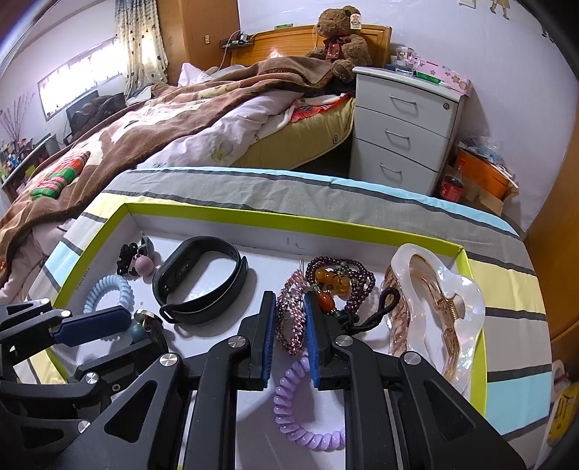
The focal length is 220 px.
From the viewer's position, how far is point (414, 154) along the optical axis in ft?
2.20

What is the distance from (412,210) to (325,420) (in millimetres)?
180

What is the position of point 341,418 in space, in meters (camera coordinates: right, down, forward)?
(0.027, 0.089, 0.085)

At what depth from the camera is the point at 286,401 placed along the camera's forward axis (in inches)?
3.46

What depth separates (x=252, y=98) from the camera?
0.57 m

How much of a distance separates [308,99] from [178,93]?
0.90 m

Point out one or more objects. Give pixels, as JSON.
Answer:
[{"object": "pink beaded bracelet", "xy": [290, 318]}, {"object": "purple spiral hair tie", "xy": [300, 416]}, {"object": "dark-red bead string", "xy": [340, 278]}]

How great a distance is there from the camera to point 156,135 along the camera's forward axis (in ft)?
1.59

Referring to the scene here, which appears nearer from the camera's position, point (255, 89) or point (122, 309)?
point (122, 309)

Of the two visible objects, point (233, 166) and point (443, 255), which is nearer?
point (443, 255)

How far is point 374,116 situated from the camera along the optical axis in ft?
2.28

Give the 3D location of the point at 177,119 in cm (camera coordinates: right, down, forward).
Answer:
(-39.2, -44.1, 63.6)

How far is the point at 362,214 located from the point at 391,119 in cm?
70.2

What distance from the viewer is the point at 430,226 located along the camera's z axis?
0.548 ft

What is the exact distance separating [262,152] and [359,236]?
22.71 inches

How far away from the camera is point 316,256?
5.84 inches

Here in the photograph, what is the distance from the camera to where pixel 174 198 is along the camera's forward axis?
0.21m

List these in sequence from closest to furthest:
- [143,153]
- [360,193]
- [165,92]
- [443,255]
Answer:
[443,255]
[360,193]
[143,153]
[165,92]
